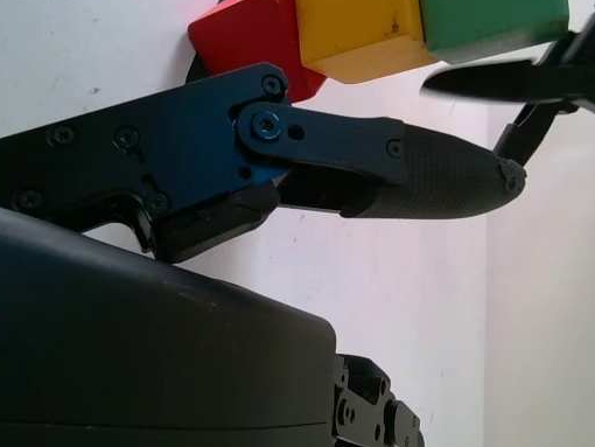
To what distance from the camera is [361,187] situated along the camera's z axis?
0.318 ft

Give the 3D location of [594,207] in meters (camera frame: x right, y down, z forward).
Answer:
(0.448, -0.025, 0.686)

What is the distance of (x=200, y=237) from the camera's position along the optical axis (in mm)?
83

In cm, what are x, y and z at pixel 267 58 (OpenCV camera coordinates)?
(-1.2, -6.8, 18.8)

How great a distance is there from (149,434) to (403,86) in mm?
408

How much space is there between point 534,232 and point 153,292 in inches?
29.60

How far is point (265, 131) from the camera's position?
8.5 cm

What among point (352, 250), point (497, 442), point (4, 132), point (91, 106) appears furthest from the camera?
point (497, 442)

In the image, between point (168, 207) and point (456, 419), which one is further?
point (456, 419)

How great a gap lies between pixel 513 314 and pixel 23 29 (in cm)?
68.6

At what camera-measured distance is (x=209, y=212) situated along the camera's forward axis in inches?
3.28

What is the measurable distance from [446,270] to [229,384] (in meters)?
0.449

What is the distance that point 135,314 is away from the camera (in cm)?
6.2

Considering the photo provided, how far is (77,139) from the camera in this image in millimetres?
75

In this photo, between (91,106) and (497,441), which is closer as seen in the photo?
(91,106)

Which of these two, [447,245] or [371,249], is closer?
[371,249]

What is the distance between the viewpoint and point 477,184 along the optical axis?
10.1 centimetres

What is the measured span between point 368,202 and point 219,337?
0.142 ft

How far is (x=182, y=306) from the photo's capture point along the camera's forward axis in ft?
0.221

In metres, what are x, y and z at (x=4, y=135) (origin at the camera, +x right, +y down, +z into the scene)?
(-0.086, -0.026, 0.132)

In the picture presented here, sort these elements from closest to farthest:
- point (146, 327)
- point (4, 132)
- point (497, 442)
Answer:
point (146, 327) → point (4, 132) → point (497, 442)

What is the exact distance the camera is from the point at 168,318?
0.065 metres

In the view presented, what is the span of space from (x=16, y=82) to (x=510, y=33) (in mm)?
163
